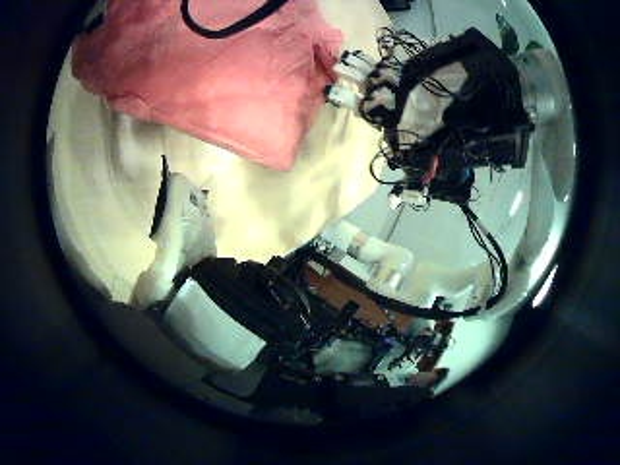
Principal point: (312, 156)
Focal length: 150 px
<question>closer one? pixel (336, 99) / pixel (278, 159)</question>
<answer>Pixel (336, 99)</answer>
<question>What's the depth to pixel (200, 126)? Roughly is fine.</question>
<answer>12 cm</answer>
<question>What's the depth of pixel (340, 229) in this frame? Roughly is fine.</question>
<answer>45 cm</answer>
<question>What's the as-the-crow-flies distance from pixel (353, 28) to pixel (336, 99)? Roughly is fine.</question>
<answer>27 cm</answer>
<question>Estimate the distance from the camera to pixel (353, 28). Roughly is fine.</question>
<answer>26 cm</answer>
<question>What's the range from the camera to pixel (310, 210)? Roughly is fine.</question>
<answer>33 cm</answer>
